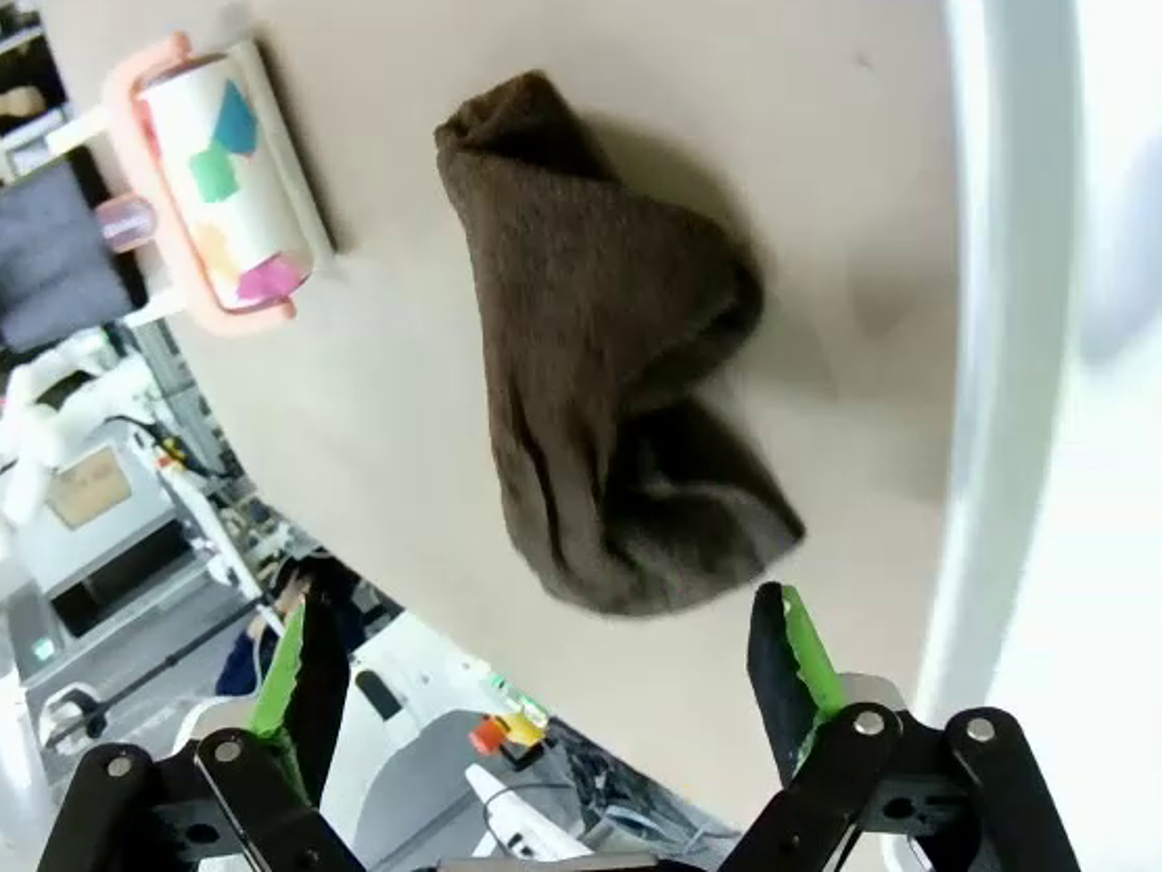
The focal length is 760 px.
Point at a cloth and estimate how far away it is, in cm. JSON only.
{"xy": [615, 295], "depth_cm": 17.4}
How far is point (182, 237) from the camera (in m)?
0.309
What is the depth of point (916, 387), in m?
0.155
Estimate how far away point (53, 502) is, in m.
2.495
